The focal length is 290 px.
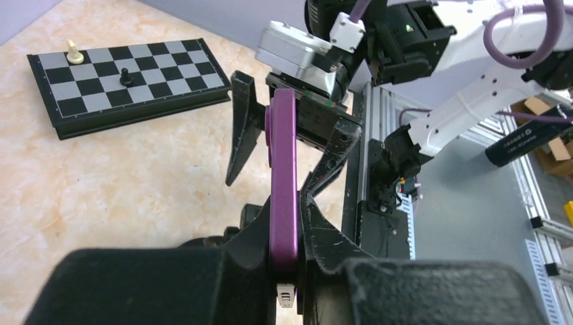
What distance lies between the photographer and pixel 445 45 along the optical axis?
0.307 metres

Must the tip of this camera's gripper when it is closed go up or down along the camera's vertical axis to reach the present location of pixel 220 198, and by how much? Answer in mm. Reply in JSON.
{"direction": "down", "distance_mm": 44}

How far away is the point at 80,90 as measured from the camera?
494mm

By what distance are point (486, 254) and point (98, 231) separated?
51.3 cm

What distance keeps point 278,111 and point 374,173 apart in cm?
59.5

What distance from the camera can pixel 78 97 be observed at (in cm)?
48.6

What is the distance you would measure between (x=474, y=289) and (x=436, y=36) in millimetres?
329

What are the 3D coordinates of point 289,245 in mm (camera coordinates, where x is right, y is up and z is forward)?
(0, -22, 79)

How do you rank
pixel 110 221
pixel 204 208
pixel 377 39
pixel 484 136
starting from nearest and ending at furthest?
1. pixel 377 39
2. pixel 110 221
3. pixel 204 208
4. pixel 484 136

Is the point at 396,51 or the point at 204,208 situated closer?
the point at 396,51

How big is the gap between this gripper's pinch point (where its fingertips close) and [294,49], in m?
0.116

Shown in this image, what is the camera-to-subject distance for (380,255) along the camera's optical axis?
74mm

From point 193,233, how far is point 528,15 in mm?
526

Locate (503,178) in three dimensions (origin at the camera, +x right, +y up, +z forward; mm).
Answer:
(613, -46, 836)

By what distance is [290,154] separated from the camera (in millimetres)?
92

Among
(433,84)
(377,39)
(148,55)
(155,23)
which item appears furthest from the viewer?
(433,84)

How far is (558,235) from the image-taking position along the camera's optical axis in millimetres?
767

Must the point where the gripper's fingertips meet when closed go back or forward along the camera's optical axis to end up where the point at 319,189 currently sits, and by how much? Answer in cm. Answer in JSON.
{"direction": "forward", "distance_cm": 16.4}

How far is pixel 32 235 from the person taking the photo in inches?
15.80

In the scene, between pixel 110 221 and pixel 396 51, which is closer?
pixel 396 51

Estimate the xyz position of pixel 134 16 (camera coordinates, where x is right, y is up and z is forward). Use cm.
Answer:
(-36.7, 34.0, 67.4)

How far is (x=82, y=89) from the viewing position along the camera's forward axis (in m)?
0.496

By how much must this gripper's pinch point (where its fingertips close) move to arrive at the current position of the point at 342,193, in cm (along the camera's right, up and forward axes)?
(10.9, -4.7, 47.3)

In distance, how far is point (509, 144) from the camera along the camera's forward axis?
80.2 centimetres

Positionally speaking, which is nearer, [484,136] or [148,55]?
[148,55]

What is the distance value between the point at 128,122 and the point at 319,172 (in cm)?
41.6

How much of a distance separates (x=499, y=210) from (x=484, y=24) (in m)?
0.624
